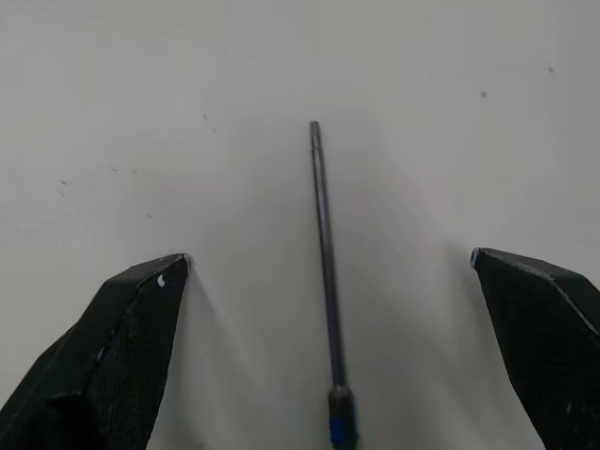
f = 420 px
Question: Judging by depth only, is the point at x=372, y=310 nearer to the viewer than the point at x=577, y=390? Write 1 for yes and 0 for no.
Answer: 0

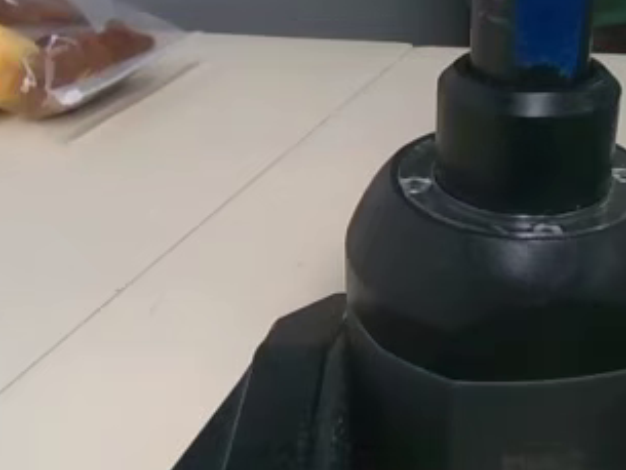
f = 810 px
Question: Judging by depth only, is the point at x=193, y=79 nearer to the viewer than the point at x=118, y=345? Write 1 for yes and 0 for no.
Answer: 0

